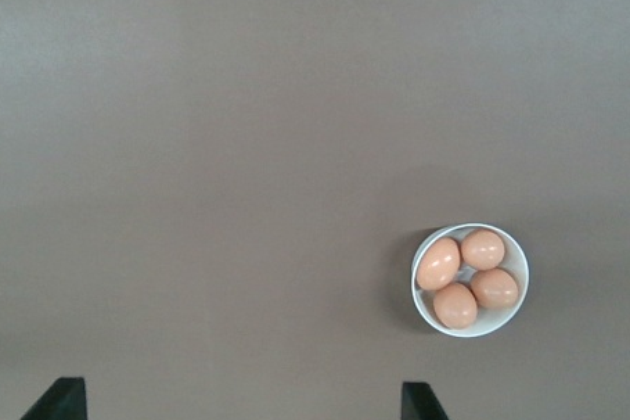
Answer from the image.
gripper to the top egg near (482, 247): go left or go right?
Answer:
That's right.
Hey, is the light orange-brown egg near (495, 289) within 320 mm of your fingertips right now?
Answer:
No
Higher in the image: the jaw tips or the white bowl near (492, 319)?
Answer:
In the image, the white bowl near (492, 319) appears higher than the jaw tips.
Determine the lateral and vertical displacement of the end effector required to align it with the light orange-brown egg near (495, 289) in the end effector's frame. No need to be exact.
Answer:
You'd move 226 mm right and 75 mm down.
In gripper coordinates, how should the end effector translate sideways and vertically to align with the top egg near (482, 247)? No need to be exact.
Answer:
You'd move 211 mm right and 32 mm down.
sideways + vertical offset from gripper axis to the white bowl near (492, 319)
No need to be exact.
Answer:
Move 227 mm right and 108 mm down.
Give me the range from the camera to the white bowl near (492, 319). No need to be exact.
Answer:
Roughly 546 mm.
